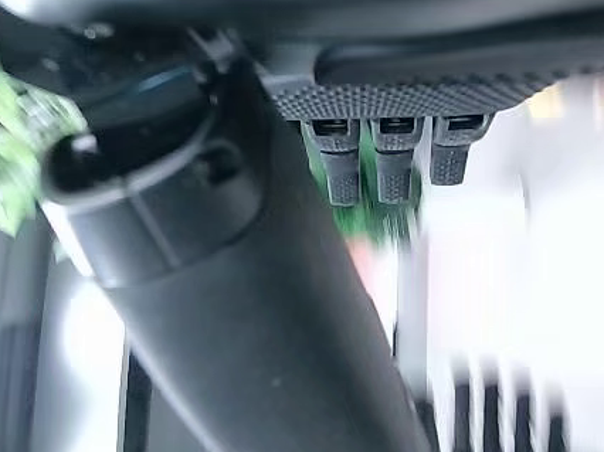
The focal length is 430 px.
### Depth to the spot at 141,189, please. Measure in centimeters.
5.4 cm

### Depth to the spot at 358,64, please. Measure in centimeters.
5.6 cm

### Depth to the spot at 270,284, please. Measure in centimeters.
6.2 cm

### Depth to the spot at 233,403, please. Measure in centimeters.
7.0 cm

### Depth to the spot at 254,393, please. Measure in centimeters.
6.9 cm

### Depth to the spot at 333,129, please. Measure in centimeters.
14.8 cm

